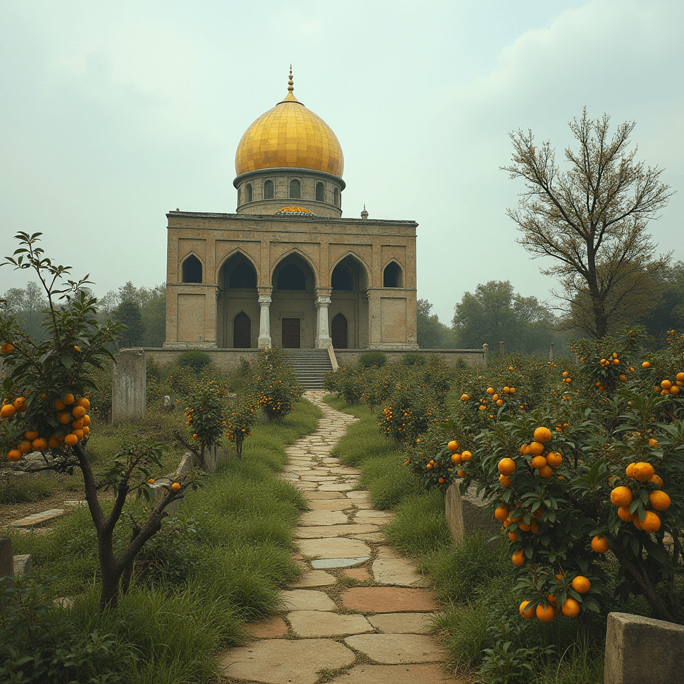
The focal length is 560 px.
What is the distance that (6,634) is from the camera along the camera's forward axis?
6.82 ft

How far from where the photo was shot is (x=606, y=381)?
5863mm

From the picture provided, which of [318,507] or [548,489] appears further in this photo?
[318,507]

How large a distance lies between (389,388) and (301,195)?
2198 cm

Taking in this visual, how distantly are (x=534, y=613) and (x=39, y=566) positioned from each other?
9.69ft

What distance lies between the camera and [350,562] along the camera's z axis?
4.02 m

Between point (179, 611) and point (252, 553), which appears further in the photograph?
point (252, 553)

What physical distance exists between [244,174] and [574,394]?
29.9 m

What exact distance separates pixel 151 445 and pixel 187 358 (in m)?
20.5

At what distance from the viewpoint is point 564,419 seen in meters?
2.72

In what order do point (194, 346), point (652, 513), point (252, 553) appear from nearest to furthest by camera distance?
point (652, 513), point (252, 553), point (194, 346)

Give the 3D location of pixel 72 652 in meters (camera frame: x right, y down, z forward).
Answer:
(-1.05, 1.20, 2.16)

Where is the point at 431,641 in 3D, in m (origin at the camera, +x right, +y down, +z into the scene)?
(0.46, 1.55, 2.87)

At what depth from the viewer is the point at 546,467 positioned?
2.22 meters

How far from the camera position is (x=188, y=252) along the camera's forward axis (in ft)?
85.6

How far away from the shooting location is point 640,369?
5.14 m

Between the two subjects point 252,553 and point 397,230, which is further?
point 397,230

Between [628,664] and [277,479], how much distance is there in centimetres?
421

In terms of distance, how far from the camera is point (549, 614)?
86.4 inches

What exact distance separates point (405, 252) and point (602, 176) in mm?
12733

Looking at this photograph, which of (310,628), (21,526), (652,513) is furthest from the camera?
(21,526)

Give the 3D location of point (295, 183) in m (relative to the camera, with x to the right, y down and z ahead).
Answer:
(-2.53, -8.64, 30.27)

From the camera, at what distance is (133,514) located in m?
4.02
